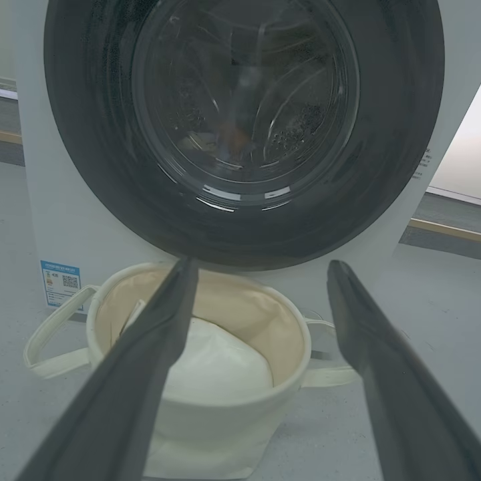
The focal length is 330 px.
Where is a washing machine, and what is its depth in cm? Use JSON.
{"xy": [241, 122], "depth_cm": 49.2}
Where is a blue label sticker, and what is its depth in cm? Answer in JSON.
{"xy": [60, 276], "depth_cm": 60.2}
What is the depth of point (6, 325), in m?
0.631
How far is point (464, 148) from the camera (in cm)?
145.5
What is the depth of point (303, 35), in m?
0.411
